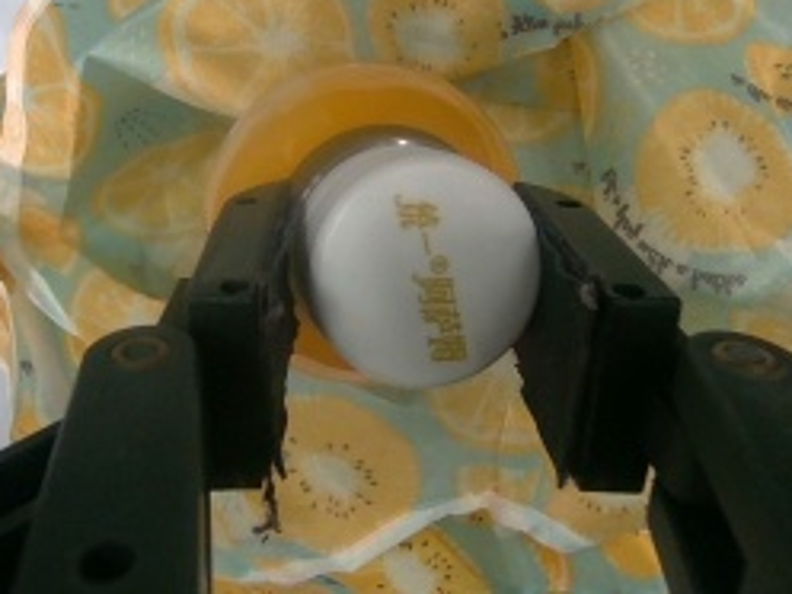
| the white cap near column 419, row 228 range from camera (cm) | 9 |
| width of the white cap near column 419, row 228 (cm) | 3 |
